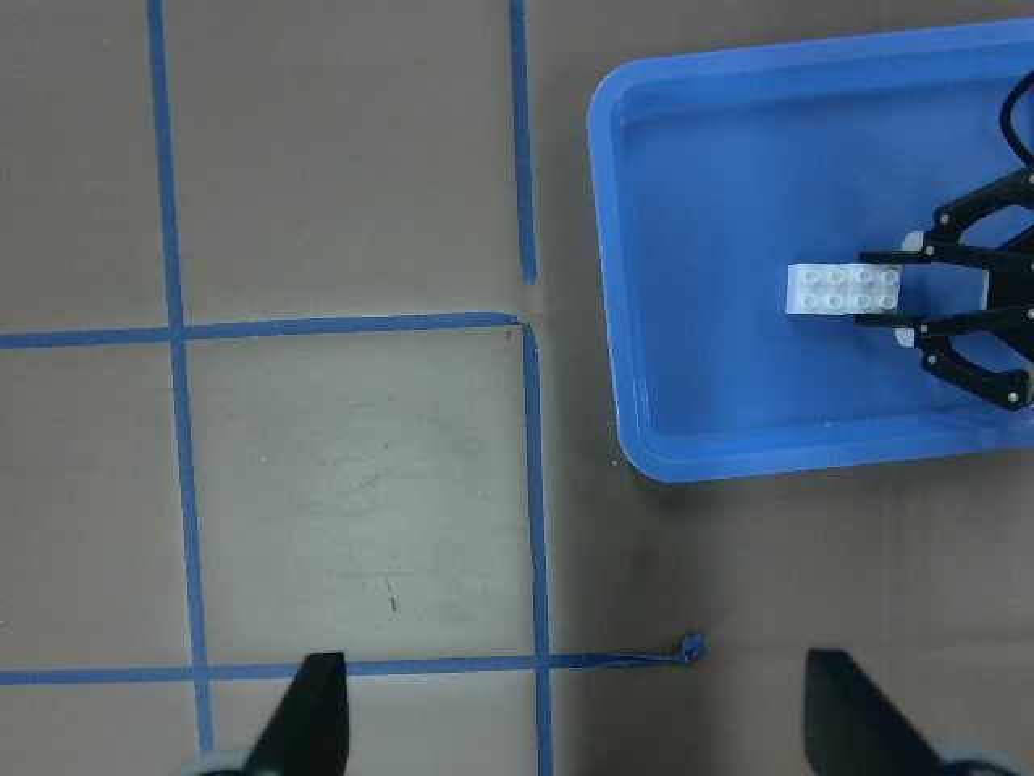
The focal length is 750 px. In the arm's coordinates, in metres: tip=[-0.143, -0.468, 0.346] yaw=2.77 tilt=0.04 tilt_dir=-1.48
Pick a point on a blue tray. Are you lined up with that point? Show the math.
Blue tray: pixel (745, 162)
Going straight down, the gripper lands at: (550, 440)
Gap right in the picture ≈ 0.131 m
Gap up in the picture ≈ 0.185 m
Picture right, in the arm's axes = (cos(yaw), sin(yaw)) = (cos(2.77), sin(2.77)) = (-0.932, 0.363)
Picture up, in the arm's axes = (-sin(yaw), cos(yaw)) = (-0.363, -0.932)
Move = gap right × picture right + gap up × picture up = 0.131 × (-0.932, 0.363) + 0.185 × (-0.363, -0.932) = (-0.189, -0.125) m
Target = tip + move = (-0.143, -0.468) + (-0.189, -0.125) = (-0.332, -0.593) m
Length of the move = √((-0.189)² + (-0.125)²) = 0.227 m
Lined up (within 0.02 m)? 0.227 ≥ 0.02, so no
